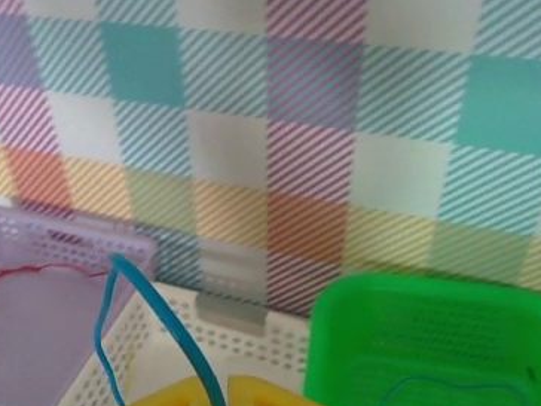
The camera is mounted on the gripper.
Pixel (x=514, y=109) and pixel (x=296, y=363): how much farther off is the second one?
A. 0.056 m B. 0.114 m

B. 0.114 m

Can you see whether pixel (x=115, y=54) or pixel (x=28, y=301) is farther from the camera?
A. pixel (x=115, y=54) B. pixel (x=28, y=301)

B. pixel (x=28, y=301)

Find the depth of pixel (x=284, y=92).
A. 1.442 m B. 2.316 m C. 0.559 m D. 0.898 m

C. 0.559 m

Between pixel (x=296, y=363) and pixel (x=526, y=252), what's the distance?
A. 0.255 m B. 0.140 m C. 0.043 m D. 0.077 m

A. 0.255 m

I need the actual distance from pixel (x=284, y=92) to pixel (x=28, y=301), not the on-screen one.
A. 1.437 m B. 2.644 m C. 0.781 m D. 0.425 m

D. 0.425 m

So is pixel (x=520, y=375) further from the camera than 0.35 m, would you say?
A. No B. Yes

B. Yes

